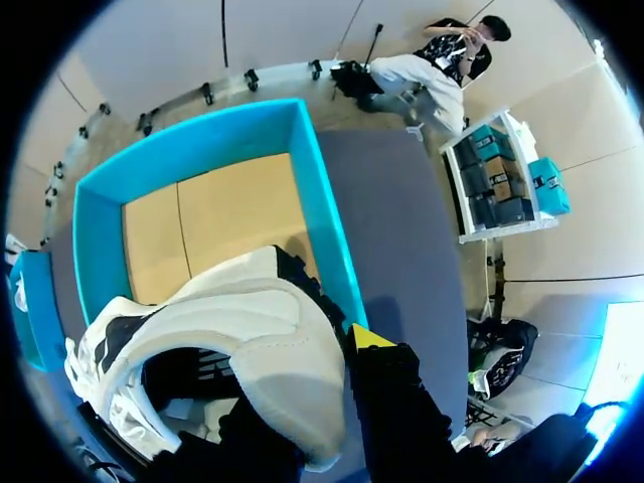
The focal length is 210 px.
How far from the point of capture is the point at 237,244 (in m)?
0.310

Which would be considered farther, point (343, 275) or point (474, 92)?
point (474, 92)

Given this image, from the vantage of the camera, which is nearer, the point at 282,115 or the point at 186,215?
the point at 282,115

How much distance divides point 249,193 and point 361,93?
58.12 inches

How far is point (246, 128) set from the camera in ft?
0.771

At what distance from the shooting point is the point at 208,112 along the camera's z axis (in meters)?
1.003

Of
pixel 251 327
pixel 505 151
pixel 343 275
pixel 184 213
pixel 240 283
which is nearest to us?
pixel 251 327

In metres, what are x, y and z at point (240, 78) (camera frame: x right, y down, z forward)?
(-0.685, -1.216, 1.051)

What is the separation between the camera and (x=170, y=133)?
17.2cm

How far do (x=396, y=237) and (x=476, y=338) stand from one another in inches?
55.10

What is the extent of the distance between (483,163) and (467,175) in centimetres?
18.7

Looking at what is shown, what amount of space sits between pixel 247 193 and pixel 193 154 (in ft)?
0.372

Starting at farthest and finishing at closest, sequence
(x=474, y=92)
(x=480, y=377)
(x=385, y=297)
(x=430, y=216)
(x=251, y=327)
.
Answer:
1. (x=474, y=92)
2. (x=480, y=377)
3. (x=430, y=216)
4. (x=385, y=297)
5. (x=251, y=327)

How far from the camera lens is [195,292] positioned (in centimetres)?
9.1

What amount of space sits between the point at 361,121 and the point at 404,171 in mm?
1173

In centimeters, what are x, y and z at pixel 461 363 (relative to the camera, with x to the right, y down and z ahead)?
(33.1, 30.7, 42.6)

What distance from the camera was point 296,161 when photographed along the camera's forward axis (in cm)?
30.5

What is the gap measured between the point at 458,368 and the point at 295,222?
53.6 cm

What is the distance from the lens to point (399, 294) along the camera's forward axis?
1.269 feet

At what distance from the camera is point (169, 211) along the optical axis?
0.903 ft

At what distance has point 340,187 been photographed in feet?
1.232

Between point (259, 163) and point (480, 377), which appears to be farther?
point (480, 377)

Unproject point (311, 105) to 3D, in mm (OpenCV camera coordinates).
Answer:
(-170, -987, 1224)
